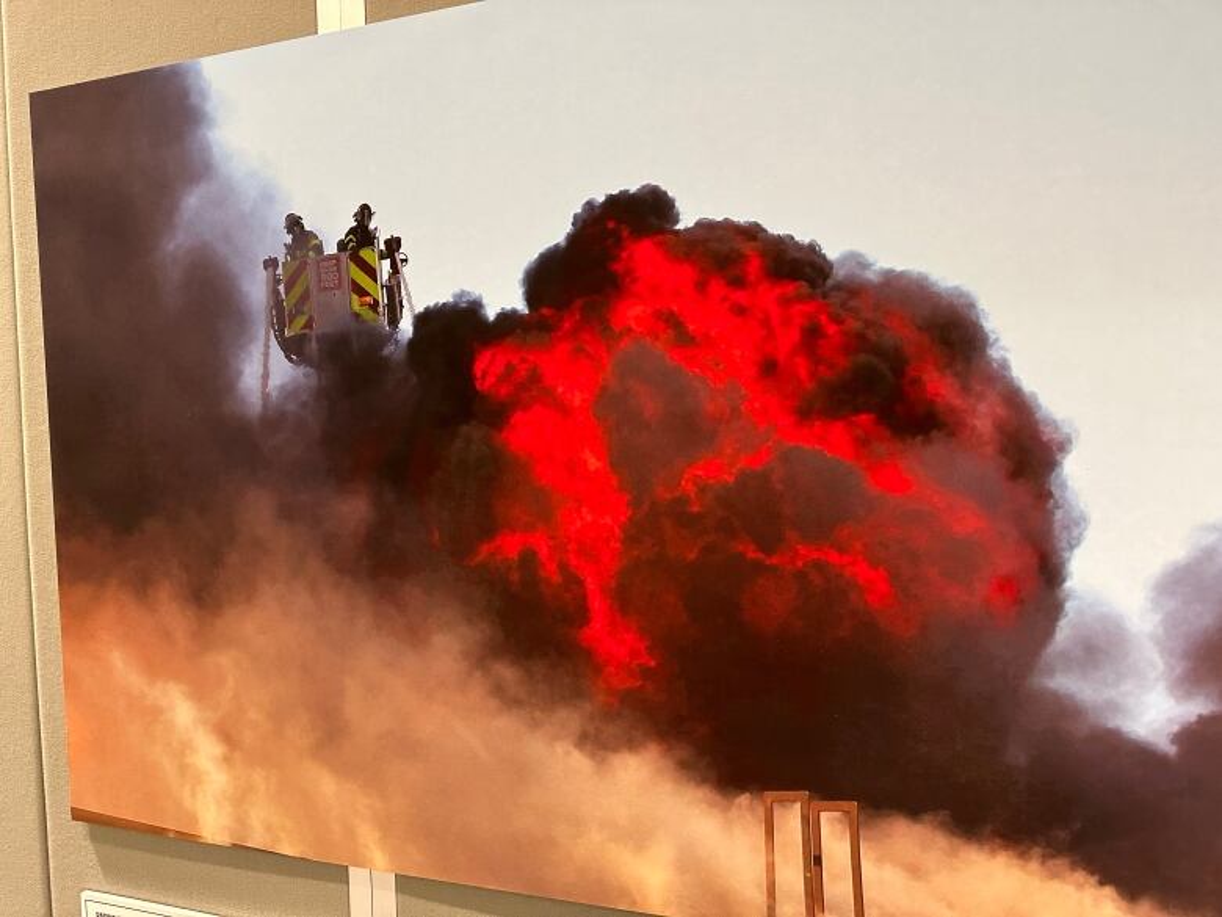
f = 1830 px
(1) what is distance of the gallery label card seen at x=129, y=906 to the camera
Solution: 153 centimetres
